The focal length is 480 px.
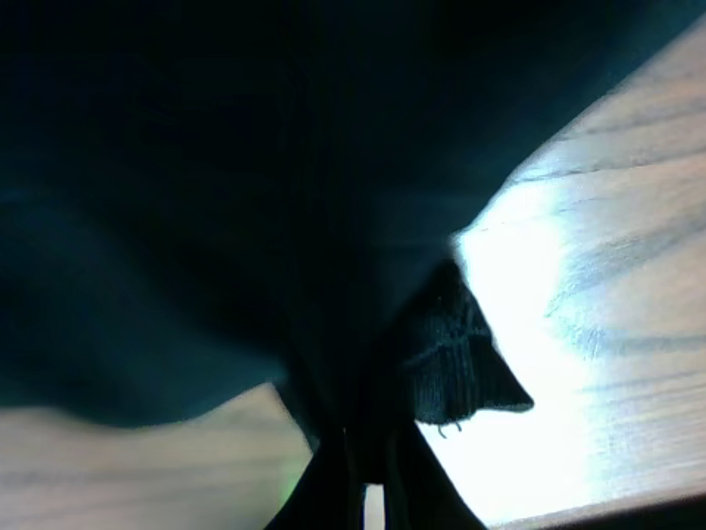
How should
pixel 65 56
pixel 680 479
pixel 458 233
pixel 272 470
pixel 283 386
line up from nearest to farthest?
pixel 65 56 → pixel 458 233 → pixel 283 386 → pixel 272 470 → pixel 680 479

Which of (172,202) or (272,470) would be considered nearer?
(172,202)

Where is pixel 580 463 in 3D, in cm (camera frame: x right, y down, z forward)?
(9.5, 8.3, 19.5)

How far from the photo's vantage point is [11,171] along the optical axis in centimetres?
9.9

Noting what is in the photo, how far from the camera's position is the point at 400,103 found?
93mm

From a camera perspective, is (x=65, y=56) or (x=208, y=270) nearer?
(x=65, y=56)

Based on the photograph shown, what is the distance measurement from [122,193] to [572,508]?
23.7 cm

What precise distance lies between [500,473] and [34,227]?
0.184 meters

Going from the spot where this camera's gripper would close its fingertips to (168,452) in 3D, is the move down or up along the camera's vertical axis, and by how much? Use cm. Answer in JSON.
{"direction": "down", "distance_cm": 3.1}

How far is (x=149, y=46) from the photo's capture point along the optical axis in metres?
0.085

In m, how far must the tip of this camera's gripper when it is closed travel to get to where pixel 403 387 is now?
0.040

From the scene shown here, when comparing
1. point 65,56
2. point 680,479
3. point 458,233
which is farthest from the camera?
point 680,479

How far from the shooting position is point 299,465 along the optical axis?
179mm

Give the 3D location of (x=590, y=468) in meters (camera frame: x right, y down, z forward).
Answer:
(0.102, 0.088, 0.200)

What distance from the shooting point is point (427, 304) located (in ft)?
0.406

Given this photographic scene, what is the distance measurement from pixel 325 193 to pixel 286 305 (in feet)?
0.111

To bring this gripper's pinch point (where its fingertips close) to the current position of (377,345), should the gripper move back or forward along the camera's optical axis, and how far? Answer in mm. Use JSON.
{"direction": "forward", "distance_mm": 32}

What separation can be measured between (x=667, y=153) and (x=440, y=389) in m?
0.083

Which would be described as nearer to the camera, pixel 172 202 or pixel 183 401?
pixel 172 202

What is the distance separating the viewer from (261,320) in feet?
0.415

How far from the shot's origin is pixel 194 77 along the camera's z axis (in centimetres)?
8.9

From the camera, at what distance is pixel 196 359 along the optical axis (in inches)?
5.30

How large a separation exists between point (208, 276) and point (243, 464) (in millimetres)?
91

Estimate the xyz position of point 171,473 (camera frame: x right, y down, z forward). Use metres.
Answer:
(-0.066, 0.075, 0.175)

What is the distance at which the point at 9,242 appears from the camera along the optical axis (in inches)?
4.29

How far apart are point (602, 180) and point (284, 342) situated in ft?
0.293

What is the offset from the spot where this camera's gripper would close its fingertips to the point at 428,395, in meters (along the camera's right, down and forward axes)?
(0.019, 0.004, 0.042)
